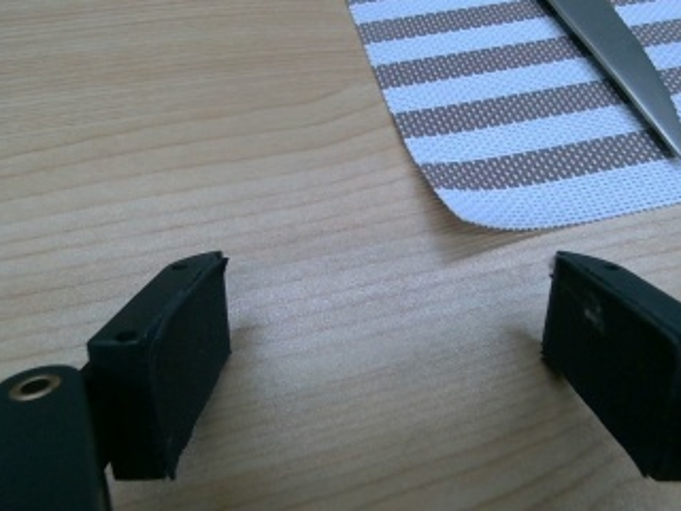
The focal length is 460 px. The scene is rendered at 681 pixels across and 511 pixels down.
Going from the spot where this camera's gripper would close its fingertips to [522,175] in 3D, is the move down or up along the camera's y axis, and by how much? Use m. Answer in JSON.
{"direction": "up", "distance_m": 0.030}

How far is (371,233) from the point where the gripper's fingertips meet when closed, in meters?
0.015

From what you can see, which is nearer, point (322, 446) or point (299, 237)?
point (322, 446)

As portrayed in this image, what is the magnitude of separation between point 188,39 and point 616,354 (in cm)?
15.7

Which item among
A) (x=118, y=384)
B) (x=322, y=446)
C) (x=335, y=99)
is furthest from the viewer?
(x=335, y=99)

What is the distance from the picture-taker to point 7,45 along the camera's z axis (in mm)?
158

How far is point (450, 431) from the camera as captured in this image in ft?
0.315

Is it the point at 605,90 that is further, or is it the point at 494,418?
the point at 605,90

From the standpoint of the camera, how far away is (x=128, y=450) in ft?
0.215

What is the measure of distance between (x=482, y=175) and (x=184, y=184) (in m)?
0.083

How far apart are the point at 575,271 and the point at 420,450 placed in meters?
0.047

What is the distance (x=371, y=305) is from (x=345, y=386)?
0.020 meters

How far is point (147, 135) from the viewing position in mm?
137

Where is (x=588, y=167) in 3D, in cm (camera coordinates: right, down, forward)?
(7.0, -2.5, 12.9)

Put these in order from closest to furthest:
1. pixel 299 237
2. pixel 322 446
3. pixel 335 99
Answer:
pixel 322 446 < pixel 299 237 < pixel 335 99

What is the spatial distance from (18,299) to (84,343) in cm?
2.2

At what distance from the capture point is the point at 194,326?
2.96 inches

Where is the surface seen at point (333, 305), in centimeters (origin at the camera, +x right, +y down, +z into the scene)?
(-0.2, 1.2, 11.0)

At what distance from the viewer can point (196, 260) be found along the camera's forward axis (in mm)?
85

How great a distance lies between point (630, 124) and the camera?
0.137 metres

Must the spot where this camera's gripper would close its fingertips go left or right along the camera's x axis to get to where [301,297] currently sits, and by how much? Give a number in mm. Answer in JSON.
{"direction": "left", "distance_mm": 19}

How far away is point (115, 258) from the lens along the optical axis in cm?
11.7

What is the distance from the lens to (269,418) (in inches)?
3.84

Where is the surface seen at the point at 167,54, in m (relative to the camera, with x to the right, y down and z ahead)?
(-0.058, -0.068, 0.155)

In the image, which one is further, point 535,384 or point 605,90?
point 605,90

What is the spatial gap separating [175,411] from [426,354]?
0.185 feet

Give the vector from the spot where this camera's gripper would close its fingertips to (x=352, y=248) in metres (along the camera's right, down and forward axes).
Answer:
(-0.007, -0.010, 0.004)
